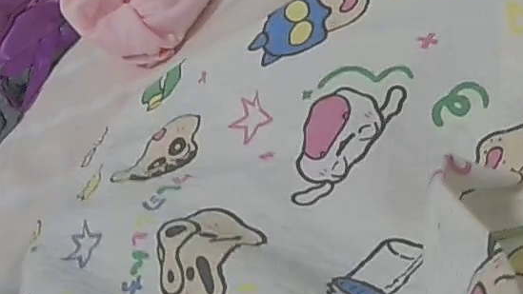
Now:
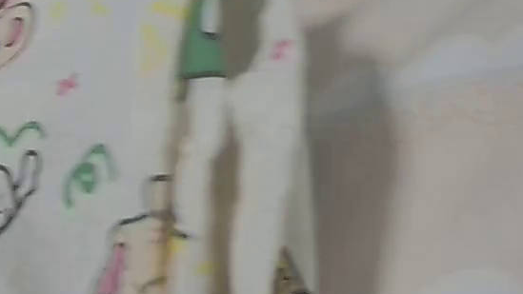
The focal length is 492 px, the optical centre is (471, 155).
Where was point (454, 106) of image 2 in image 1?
out of view
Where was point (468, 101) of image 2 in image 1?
out of view
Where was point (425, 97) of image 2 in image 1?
out of view
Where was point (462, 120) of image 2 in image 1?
out of view
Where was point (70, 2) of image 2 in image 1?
out of view
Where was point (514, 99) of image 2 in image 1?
out of view
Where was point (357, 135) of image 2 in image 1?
out of view
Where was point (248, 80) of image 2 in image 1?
out of view
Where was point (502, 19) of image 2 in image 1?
out of view
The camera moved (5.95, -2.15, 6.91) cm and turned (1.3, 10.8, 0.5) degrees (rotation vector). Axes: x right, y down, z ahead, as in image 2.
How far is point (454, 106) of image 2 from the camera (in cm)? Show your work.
In image 1: out of view, so can't triangulate
Estimated depth ≈ 14.2 cm
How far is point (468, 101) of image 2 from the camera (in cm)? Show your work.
In image 1: out of view, so can't triangulate
Estimated depth ≈ 14.2 cm
